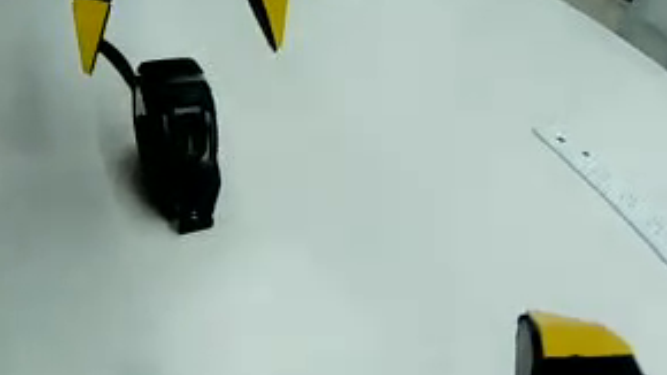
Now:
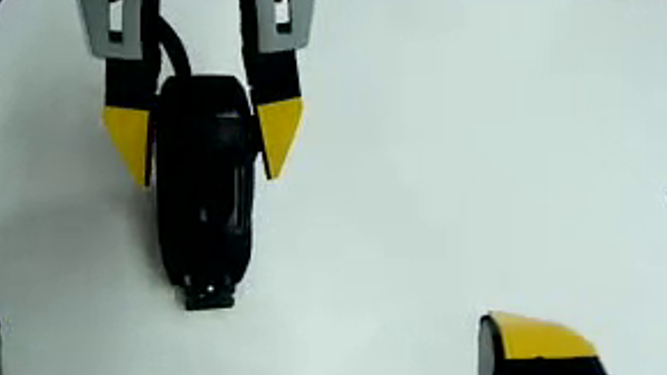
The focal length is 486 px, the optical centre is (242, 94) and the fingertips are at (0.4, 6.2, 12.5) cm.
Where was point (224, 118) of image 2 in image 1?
[188, 82]
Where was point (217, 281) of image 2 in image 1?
[198, 209]
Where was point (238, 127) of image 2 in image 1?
[200, 89]
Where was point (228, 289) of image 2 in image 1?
[208, 215]
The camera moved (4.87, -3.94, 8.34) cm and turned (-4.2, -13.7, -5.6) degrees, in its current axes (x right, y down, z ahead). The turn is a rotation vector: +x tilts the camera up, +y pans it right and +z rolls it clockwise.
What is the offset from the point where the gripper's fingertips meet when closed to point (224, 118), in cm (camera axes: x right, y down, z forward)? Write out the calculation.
Match in image 1: (188, 82)
Lens distortion: small
Corrected for the turn = (188, 82) rotated by (4.2, 13.7, 5.6) degrees = (308, 47)
Shift in x = 308 - 224 = 84 px
Pixels from centre = 308 - 242 = 66 px
Depth = (focal length · move right - pixels from centre · move ahead) / shift = (486 · 4.87 - 66 · 8.34) / 84 = (2366.82 - 550.44) / 84 = 1816.38 / 84 = 21.6 cm
Right of the camera = (x - centre x) · depth / focal length = (224 - 242) · 21.6 / 486 = -0.8 cm
Down from the camera = (y - centre y) · depth / focal length = (118 - 94) · 21.6 / 486 = 1.1 cm
From the fingertips = (right, down, depth) - fingertips = (-0.8, 1.1, 21.6) - (0.4, 6.2, 12.5) = (-1.2, -5.1, 9.1) cm
Would the fingertips close on that exact spot? no
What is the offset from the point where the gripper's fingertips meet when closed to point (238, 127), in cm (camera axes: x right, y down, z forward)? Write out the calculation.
Match in image 1: (200, 89)
Lens distortion: small
Corrected for the turn = (200, 89) rotated by (4.2, 13.7, 5.6) degrees = (319, 55)
Shift in x = 319 - 238 = 81 px
Pixels from centre = 319 - 242 = 77 px
Depth = (focal length · move right - pixels from centre · move ahead) / shift = (486 · 4.87 - 77 · 8.34) / 81 = (2366.82 - 642.18) / 81 = 1724.64 / 81 = 21.3 cm
Right of the camera = (x - centre x) · depth / focal length = (238 - 242) · 21.3 / 486 = -0.2 cm
Down from the camera = (y - centre y) · depth / focal length = (127 - 94) · 21.3 / 486 = 1.4 cm
From the fingertips = (right, down, depth) - fingertips = (-0.2, 1.4, 21.3) - (0.4, 6.2, 12.5) = (-0.6, -4.8, 8.8) cm
Would the fingertips close on that exact spot? no
